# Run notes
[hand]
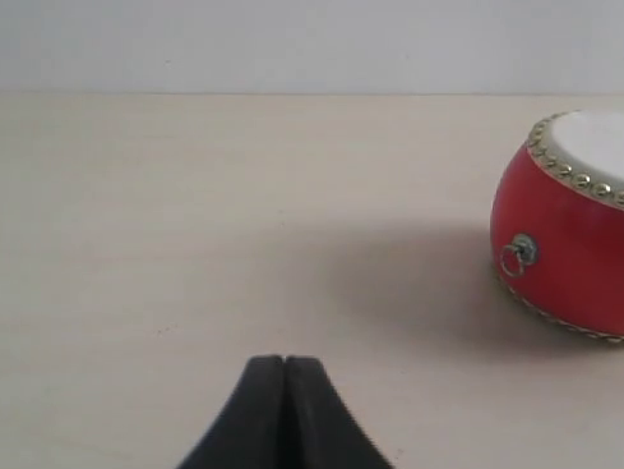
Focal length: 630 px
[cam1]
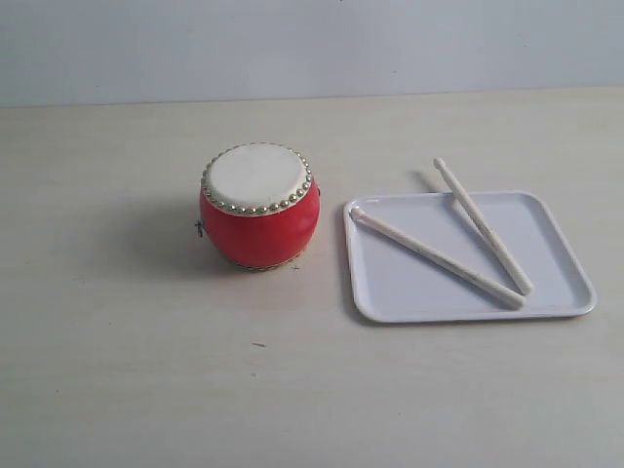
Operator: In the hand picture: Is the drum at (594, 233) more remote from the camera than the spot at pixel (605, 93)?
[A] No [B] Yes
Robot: A
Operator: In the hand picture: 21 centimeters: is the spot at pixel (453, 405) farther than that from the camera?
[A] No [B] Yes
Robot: B
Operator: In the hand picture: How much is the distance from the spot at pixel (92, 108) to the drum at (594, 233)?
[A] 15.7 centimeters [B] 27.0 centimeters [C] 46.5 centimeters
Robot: C
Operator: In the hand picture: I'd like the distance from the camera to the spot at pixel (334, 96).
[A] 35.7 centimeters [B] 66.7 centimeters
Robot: B
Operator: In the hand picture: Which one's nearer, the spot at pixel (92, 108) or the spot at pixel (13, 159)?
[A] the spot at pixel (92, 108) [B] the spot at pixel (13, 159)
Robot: B
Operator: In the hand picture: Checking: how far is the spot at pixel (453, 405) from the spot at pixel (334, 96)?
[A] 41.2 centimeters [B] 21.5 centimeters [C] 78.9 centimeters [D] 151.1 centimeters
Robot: A
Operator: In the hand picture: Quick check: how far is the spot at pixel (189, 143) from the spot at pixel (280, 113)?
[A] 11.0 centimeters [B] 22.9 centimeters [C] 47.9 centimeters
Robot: A
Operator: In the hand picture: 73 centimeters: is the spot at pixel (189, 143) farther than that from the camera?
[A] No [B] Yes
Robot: A
